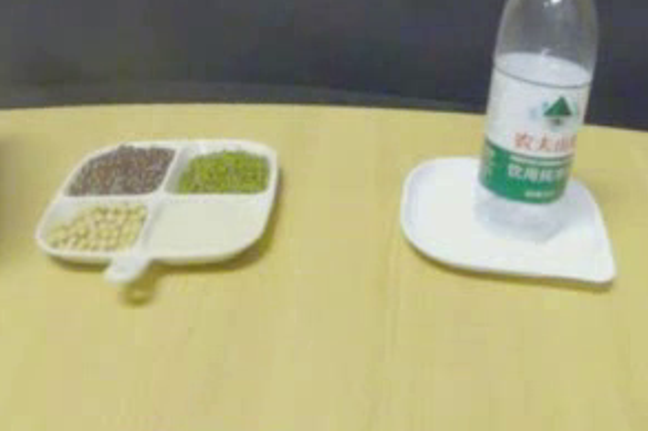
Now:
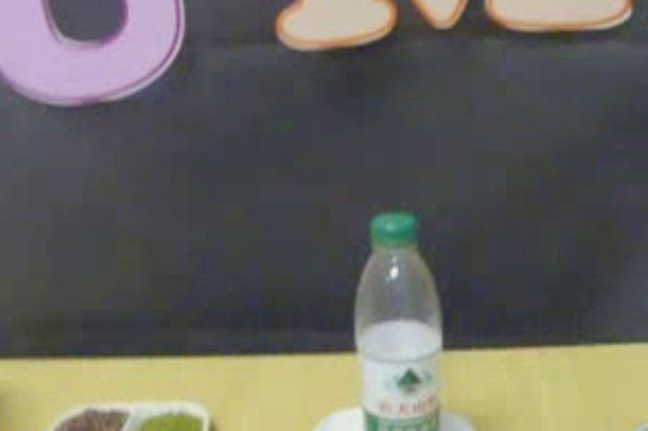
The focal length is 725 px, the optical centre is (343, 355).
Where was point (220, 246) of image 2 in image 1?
out of view
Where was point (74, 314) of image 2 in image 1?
[95, 72]
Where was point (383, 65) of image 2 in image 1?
out of view
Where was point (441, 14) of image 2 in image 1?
out of view
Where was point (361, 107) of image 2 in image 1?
out of view
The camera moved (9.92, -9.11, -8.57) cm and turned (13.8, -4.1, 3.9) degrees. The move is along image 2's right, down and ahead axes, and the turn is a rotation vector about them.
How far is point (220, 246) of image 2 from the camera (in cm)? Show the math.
In image 1: out of view, so can't triangulate
Depth ≈ 74.4 cm
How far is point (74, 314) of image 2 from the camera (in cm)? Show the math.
In image 1: (95, 72)
Lens distortion: too large to triangulate
Depth ≈ 81.4 cm
